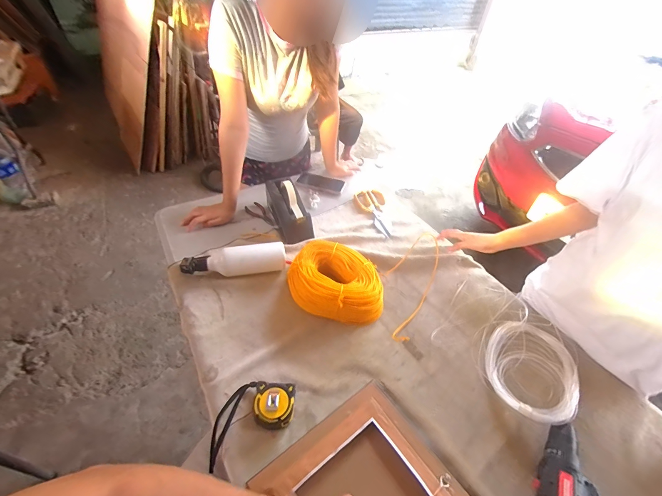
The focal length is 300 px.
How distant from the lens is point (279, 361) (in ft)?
1.88

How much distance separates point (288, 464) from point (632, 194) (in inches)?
29.20

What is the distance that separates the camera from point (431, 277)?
73.3 centimetres

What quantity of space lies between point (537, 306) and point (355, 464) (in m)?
0.55

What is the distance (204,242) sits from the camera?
2.735 ft

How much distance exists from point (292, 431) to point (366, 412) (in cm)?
12.7

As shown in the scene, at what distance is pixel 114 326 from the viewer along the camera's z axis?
143.1 centimetres

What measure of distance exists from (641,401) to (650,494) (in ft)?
0.53

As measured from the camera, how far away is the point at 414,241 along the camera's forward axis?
2.785 ft

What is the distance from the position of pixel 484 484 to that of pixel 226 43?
0.96 m

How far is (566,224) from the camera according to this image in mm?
685

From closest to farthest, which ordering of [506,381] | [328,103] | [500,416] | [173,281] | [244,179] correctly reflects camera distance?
1. [500,416]
2. [506,381]
3. [173,281]
4. [328,103]
5. [244,179]

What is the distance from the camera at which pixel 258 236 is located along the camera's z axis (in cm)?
83.0

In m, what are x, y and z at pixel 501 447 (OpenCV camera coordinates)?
(0.284, 0.334, 0.494)

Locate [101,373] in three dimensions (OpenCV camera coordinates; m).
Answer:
(-0.966, 0.527, 1.247)

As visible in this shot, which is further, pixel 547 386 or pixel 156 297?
pixel 156 297

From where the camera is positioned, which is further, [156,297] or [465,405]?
[156,297]

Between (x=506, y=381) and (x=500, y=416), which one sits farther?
(x=506, y=381)

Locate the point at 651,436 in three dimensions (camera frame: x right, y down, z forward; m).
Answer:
(0.564, 0.332, 0.521)

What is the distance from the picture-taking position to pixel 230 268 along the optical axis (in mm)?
691

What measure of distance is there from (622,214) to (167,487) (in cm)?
82.5

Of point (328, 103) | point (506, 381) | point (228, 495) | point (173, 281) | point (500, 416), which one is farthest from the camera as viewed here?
point (328, 103)

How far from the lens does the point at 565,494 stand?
0.41m
